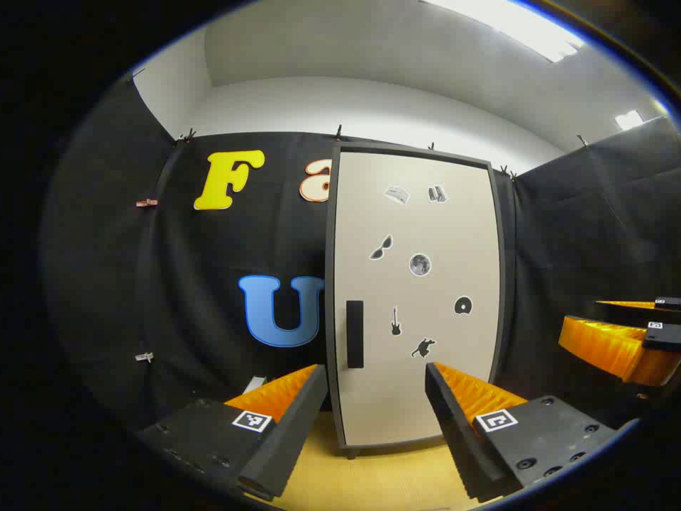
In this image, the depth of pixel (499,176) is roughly 100.4 cm.
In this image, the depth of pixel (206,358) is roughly 73.8 cm.
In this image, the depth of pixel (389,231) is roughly 42.4 cm.
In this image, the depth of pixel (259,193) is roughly 88.9 cm.
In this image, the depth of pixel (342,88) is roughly 113.2 cm.
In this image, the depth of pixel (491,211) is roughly 41.4 cm.
